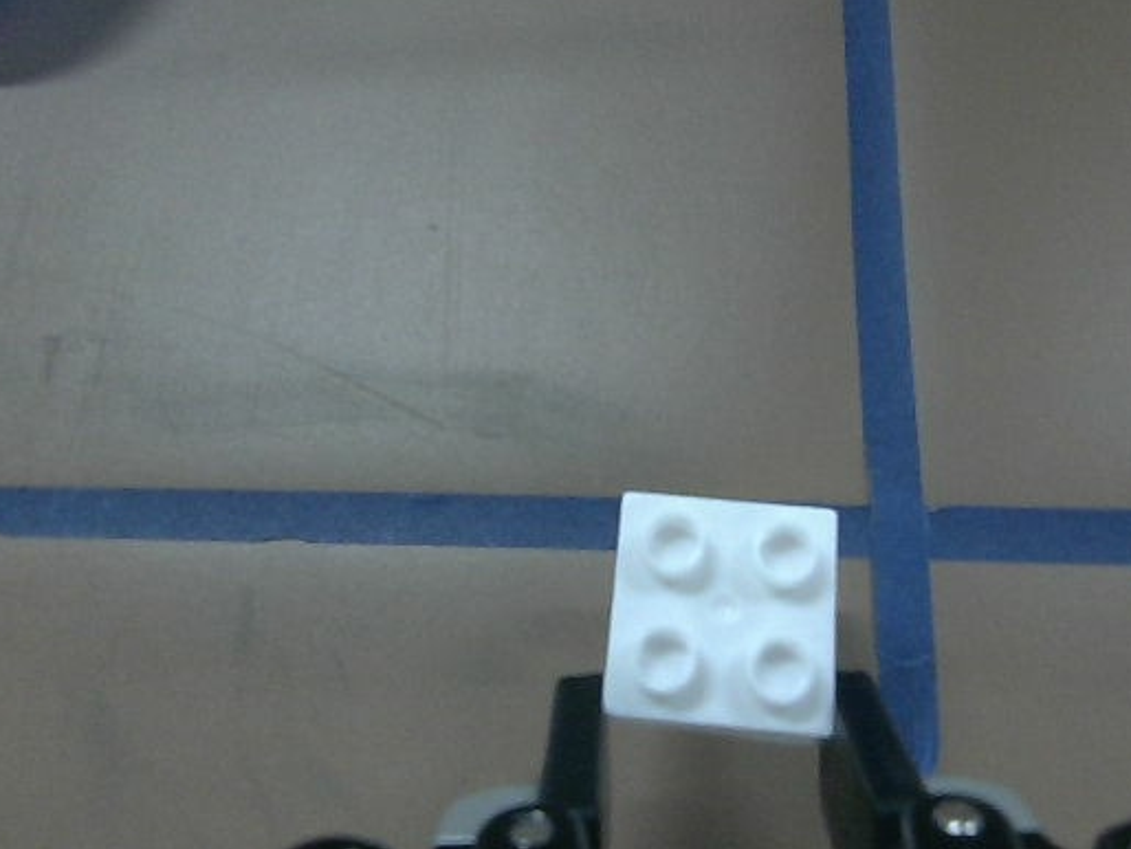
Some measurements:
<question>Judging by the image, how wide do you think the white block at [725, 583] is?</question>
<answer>3.1 centimeters</answer>
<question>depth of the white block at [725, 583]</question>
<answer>14.5 centimeters</answer>
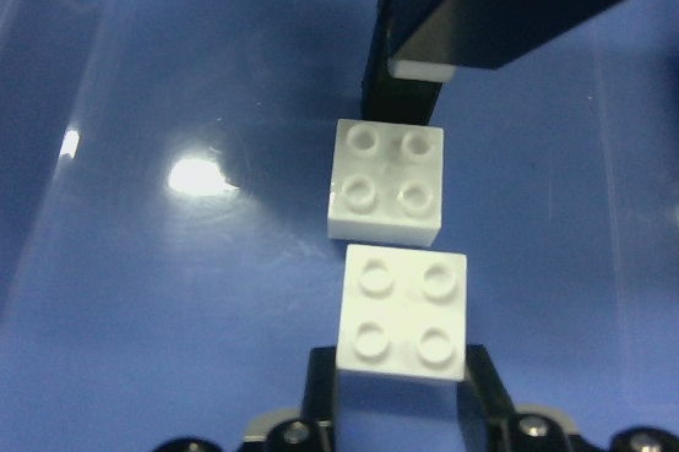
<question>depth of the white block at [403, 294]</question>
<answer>14.4 centimeters</answer>
